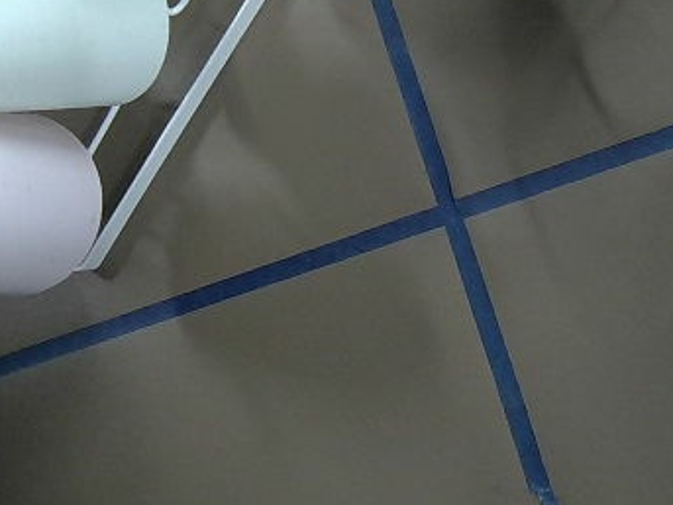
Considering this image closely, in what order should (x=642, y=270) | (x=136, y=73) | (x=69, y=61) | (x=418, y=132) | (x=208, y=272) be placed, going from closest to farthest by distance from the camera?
1. (x=69, y=61)
2. (x=136, y=73)
3. (x=642, y=270)
4. (x=418, y=132)
5. (x=208, y=272)

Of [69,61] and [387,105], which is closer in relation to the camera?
[69,61]

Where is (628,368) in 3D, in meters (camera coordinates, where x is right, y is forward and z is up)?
(0.130, 0.400, -0.052)

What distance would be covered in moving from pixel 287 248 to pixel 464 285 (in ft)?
0.290

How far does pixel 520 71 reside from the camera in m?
0.413

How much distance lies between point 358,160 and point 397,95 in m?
0.036

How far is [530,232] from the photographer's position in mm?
413

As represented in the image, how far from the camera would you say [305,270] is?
1.460 ft

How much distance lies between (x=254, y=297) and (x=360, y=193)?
7.3 cm

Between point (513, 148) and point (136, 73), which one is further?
point (513, 148)

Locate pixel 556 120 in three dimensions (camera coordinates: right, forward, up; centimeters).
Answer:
(10.0, 40.9, 6.0)

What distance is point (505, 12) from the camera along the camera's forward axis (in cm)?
41.5

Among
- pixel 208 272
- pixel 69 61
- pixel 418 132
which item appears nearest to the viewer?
pixel 69 61

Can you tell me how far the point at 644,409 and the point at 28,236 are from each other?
265mm

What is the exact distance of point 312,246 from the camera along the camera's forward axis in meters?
0.444

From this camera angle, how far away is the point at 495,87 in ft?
1.367

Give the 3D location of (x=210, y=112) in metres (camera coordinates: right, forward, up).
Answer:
(-0.062, 0.459, 0.070)

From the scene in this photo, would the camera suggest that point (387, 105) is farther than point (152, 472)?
No

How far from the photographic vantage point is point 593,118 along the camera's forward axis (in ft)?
1.324

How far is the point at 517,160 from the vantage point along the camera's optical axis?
41.4 cm

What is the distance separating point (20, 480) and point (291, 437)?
14.9cm

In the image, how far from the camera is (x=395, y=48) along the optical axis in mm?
431

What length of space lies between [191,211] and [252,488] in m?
0.138
